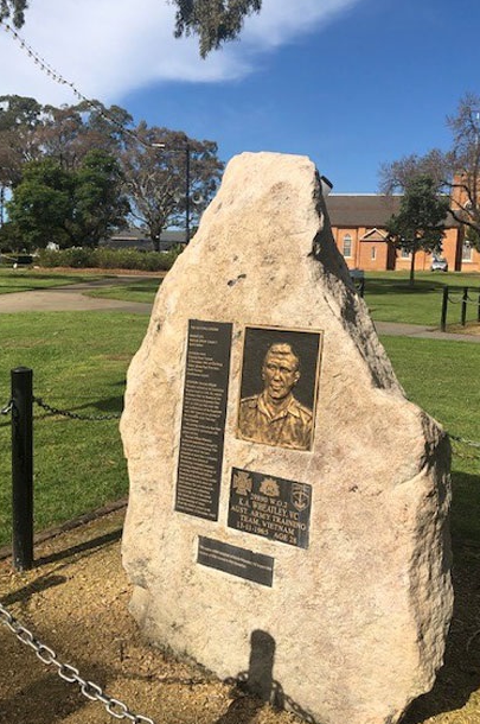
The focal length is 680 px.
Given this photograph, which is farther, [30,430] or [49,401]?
[49,401]

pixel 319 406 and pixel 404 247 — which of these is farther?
pixel 404 247

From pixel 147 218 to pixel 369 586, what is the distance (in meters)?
70.9

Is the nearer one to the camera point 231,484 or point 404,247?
point 231,484

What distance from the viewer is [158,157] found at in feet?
229

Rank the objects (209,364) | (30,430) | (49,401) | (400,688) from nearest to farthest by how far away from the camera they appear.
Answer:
1. (400,688)
2. (209,364)
3. (30,430)
4. (49,401)

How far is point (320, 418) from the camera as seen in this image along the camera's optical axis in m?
2.99

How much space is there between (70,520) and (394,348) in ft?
31.9

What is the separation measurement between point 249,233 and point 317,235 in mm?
345

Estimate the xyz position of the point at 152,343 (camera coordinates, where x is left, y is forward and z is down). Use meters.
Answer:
(0.46, 3.61, -0.10)

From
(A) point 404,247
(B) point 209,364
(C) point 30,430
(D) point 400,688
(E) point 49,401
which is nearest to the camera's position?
(D) point 400,688

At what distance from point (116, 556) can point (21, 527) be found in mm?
666

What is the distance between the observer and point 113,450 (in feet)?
22.7

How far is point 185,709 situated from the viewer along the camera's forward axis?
308 centimetres

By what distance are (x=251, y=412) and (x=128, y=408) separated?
0.76m

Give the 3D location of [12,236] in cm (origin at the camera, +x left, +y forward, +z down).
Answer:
(1753, 5318, -963)

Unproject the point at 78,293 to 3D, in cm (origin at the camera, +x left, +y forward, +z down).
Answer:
(626, 2672, -265)

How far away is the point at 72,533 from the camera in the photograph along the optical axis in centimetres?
496

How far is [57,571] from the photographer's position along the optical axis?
4.36 meters

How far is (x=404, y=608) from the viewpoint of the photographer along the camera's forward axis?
9.13ft

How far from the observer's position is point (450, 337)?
15846mm

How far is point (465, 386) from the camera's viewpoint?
10.2 meters

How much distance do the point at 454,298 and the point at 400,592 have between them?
1083 inches
